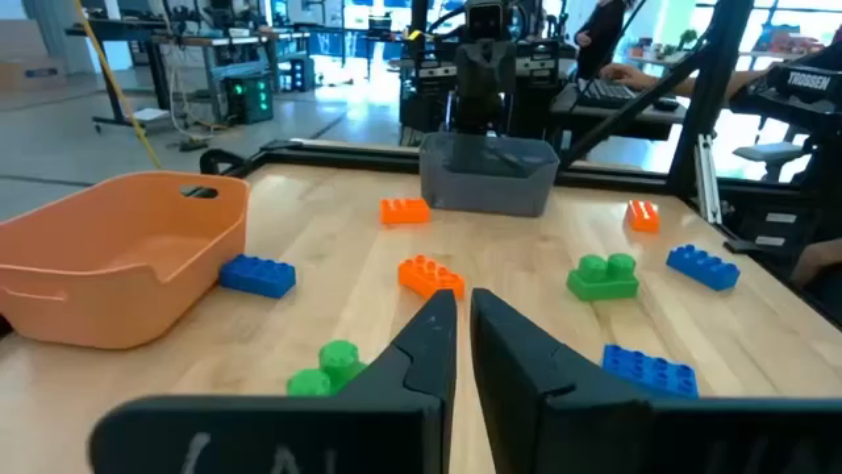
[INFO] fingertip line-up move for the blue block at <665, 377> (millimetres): right: 163; down: 141
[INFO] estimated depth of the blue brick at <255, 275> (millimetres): 399
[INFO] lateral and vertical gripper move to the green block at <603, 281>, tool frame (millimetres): right: 166; down: 126
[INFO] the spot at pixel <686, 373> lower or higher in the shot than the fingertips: lower
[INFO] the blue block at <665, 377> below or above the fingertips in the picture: below
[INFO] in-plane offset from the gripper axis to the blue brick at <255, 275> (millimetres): left: 170; down: 111
